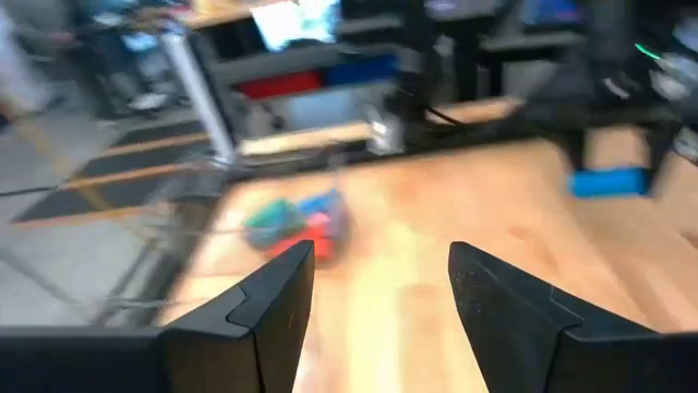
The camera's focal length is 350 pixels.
Let's figure out how wide the blue block at (x=618, y=181) is. Give it in cm. Just the number.
2.8
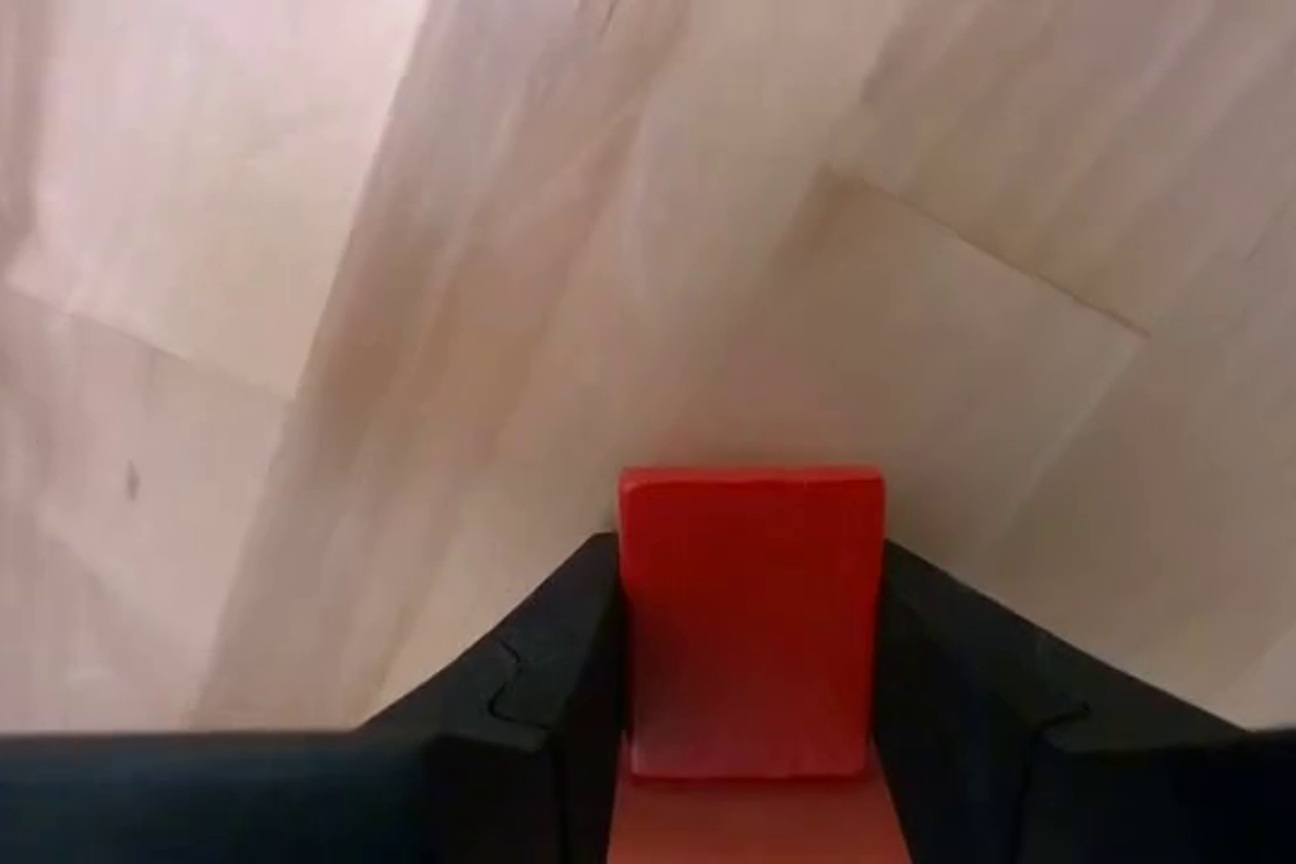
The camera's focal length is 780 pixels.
Let's figure out how wide the red block is. Give it in cm. Just the number.
2.8
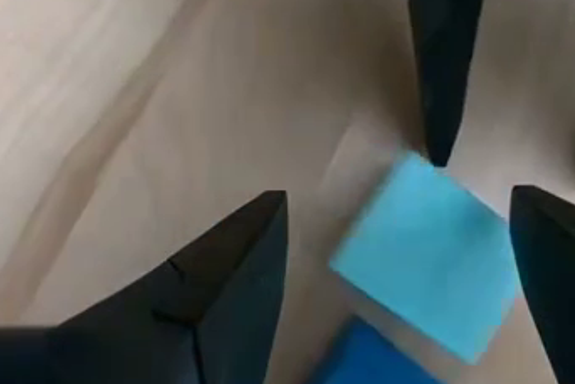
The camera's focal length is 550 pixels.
Let's figure out how wide the pale teal block at (x=424, y=256) is. Give it in cm. Just the number.
3.8
